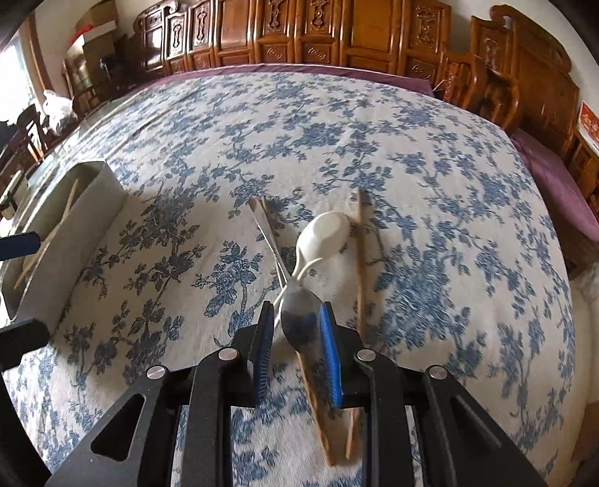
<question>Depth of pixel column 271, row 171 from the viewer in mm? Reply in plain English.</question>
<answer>Around 229 mm.</answer>
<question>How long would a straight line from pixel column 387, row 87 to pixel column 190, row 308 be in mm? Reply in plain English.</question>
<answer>515 mm or so.</answer>
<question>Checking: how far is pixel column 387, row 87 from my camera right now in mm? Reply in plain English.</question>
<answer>Maybe 392 mm.</answer>
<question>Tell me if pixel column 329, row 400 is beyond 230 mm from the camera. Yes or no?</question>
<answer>No.</answer>
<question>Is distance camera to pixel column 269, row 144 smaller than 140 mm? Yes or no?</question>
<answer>No.</answer>
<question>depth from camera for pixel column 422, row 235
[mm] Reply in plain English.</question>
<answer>Approximately 180 mm.</answer>
